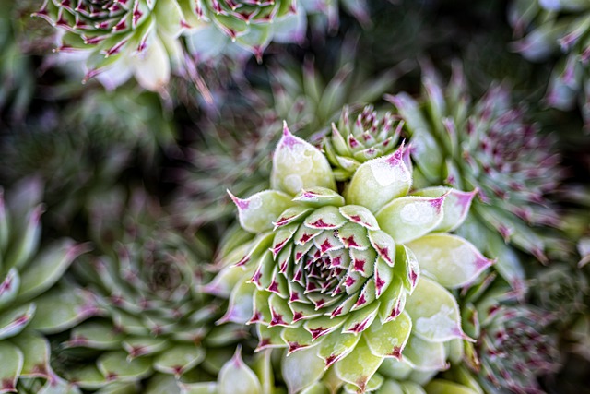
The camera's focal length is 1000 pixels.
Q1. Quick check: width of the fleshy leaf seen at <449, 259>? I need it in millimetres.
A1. 13

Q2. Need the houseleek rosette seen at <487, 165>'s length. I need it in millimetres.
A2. 64

